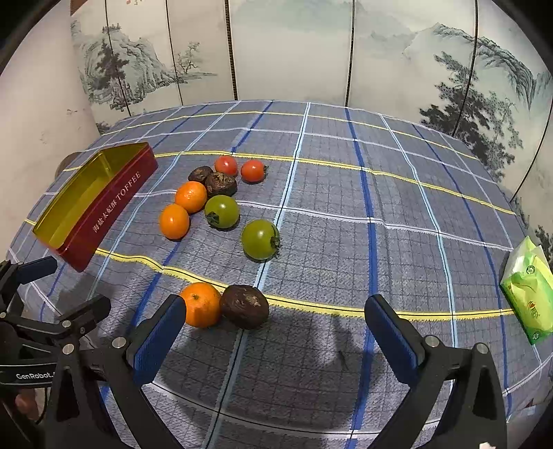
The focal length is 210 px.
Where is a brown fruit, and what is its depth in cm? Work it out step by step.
Pixel: (244, 306)
Edges: (221, 306), (269, 308)
Size in pixels = √((269 - 221)² + (308 - 306)²) = 48 px
Physical size ≈ 3.6 cm
Depth = focal length · physical size / size in pixels = 210 · 3.6 / 48 = 15.8 cm
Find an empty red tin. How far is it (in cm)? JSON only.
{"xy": [114, 204], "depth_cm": 24.0}
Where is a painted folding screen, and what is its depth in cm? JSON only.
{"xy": [294, 52], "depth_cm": 61.1}
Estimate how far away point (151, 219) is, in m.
0.24
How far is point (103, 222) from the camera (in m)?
0.22
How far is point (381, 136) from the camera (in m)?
0.38
